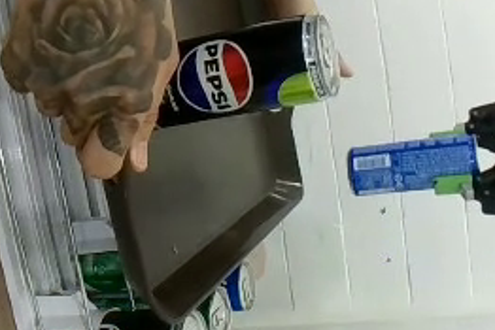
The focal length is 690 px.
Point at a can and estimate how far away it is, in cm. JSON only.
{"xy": [269, 66], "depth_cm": 43.7}
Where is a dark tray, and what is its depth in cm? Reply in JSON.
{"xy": [220, 185], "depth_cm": 61.8}
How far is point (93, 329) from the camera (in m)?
0.550
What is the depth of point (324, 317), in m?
2.131
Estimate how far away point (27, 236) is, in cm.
57.4
